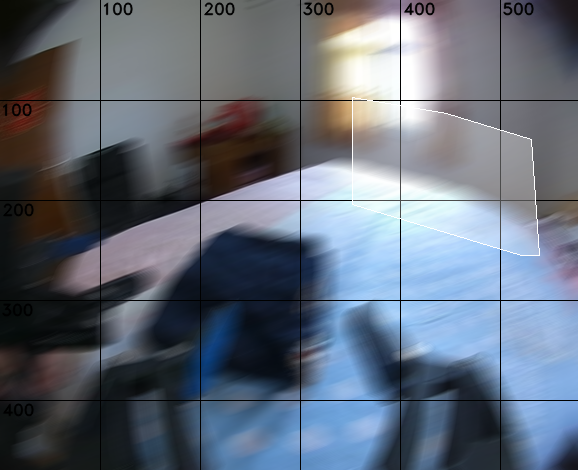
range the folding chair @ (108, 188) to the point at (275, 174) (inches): 66
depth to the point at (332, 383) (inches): 8
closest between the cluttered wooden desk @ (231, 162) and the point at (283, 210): point at (283, 210)
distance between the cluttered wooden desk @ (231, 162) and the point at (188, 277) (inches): 67
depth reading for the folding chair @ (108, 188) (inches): 47
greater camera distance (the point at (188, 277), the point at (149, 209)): point at (149, 209)
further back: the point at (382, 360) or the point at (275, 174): point at (275, 174)
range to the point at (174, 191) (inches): 75
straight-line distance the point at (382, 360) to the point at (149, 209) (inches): 84
